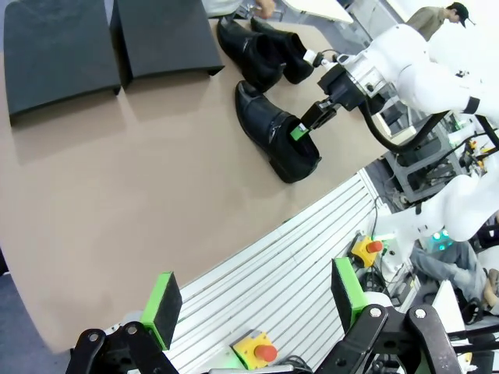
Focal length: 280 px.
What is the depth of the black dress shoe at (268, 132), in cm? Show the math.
Physical span ≈ 10.1 cm
Edge pixels: (255, 143), (291, 115)
Apparent span = √((291 - 255)² + (143 - 115)²) = 46 px
Depth = focal length × physical span / apparent span = 280 × 10.1 / 46 = 61.5 cm
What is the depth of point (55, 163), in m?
0.400
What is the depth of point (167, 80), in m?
0.571
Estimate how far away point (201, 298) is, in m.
0.598
